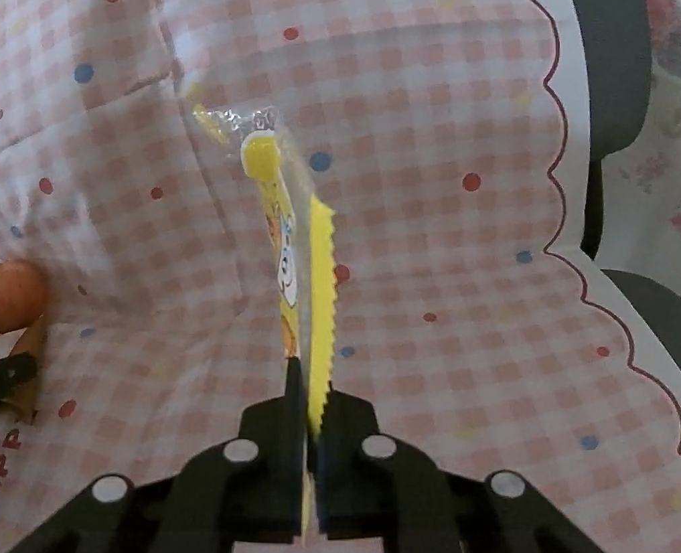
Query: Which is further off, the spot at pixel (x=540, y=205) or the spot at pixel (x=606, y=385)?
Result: spot at pixel (x=540, y=205)
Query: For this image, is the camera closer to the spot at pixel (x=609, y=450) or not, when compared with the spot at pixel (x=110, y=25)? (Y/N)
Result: Y
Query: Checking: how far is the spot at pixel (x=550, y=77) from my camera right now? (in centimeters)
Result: 25.3
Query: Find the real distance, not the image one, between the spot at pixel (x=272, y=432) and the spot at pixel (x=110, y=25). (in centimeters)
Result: 28.5
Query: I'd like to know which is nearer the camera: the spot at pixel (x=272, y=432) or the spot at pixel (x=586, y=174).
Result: spot at pixel (x=272, y=432)
